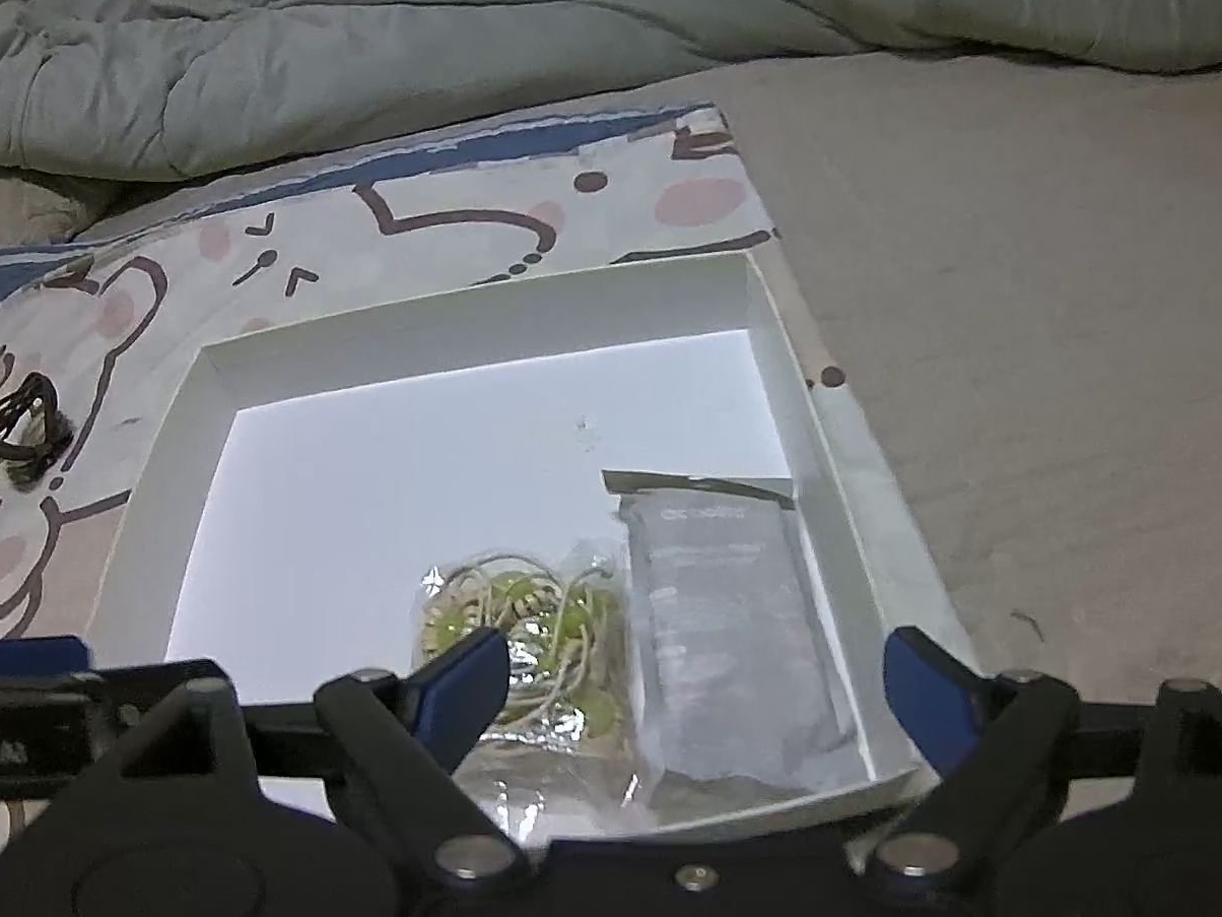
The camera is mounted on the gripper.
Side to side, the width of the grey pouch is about 2.7 inches.
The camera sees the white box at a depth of 14.2 inches.
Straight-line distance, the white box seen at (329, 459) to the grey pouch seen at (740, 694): 9.7 inches.
